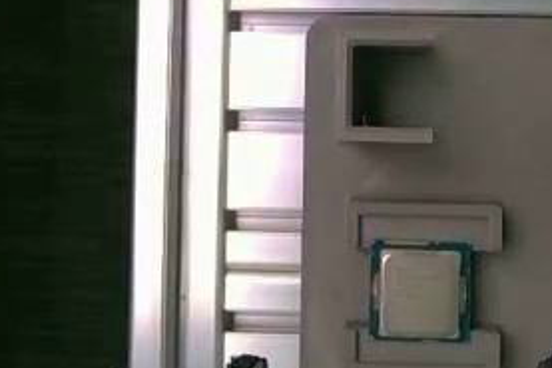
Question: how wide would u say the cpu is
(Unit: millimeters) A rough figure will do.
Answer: 39 millimetres.

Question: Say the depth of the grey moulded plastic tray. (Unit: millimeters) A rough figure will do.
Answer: 307 millimetres.

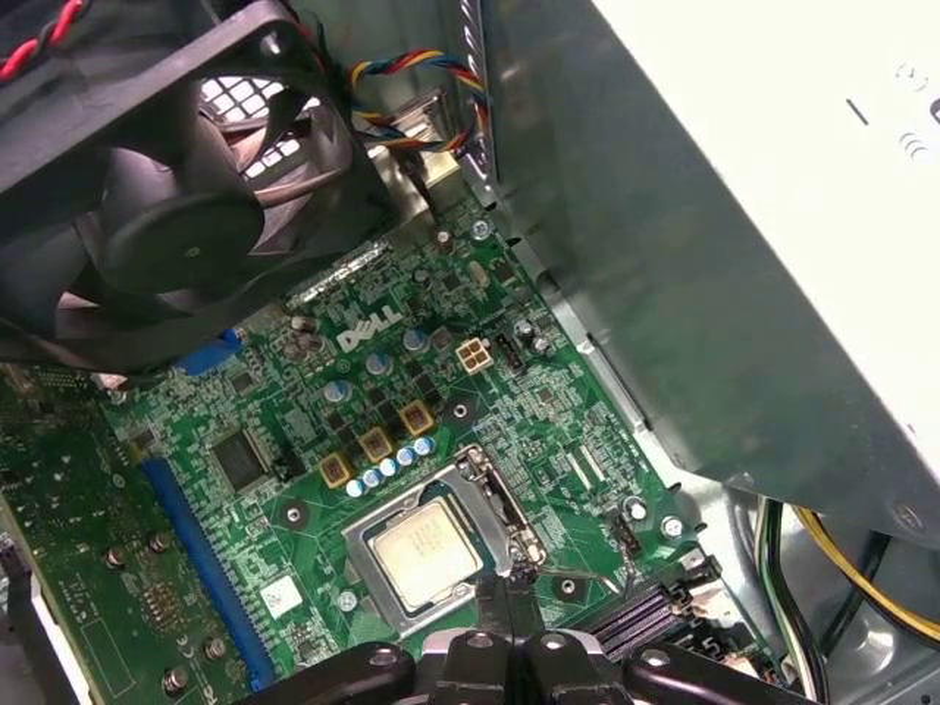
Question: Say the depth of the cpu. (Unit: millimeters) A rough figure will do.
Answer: 212 millimetres.

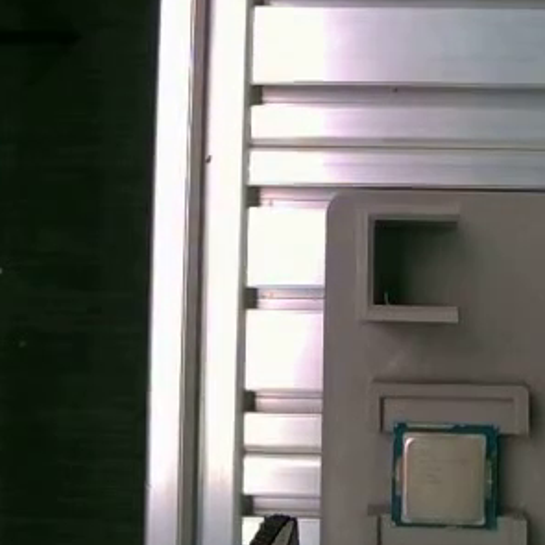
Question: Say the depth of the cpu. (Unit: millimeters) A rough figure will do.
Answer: 261 millimetres.

